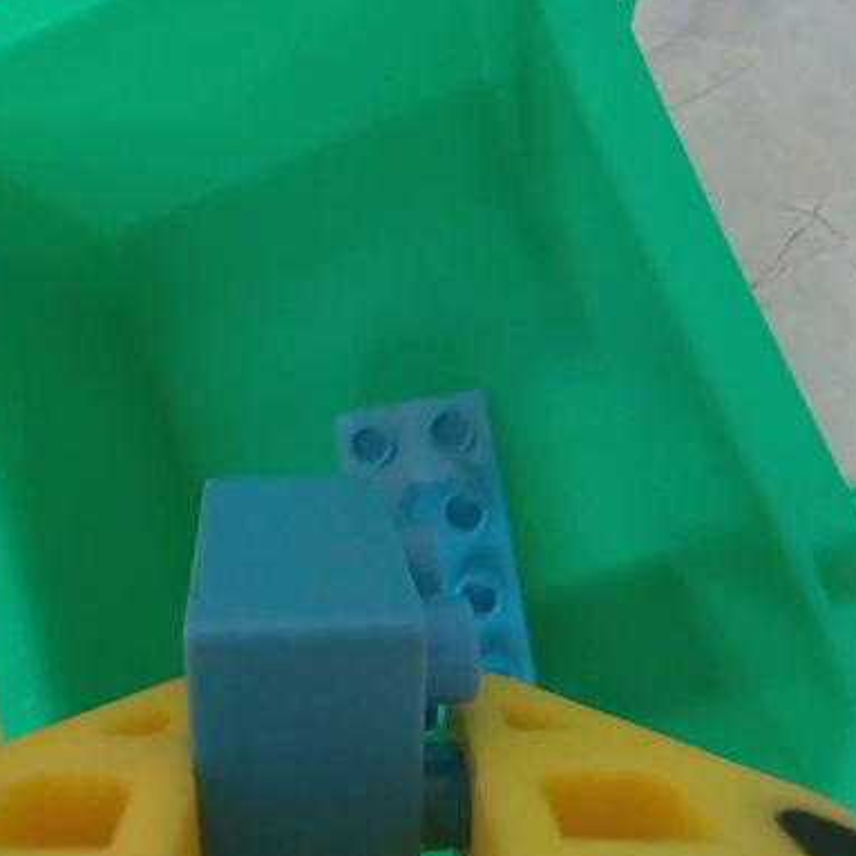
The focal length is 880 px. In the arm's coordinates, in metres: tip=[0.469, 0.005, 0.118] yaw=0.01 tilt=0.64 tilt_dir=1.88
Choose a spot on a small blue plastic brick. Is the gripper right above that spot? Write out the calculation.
Small blue plastic brick: at (305, 702)
Where the gripper would land: (334, 723)
Gap right in the image ≈ 0.004 m
Gap up in the image ≈ 0.007 m
Image right, in the arm's axes = (cos(yaw), sin(yaw)) = (cos(0.01), sin(0.01)) = (1.000, 0.010)
Image up, in the arm's axes = (-sin(yaw), cos(yaw)) = (-0.010, 1.000)
Move = gap right × image right + gap up × image up = 0.004 × (1.000, 0.010) + 0.007 × (-0.010, 1.000) = (0.004, 0.007) m
Goal = tip + move = (0.469, 0.005) + (0.004, 0.007) = (0.473, 0.012) m
Distance to move = √(0.004² + 0.007²) = 0.008 m
Lined up (within 0.02 m)? 0.008 < 0.02, so yes
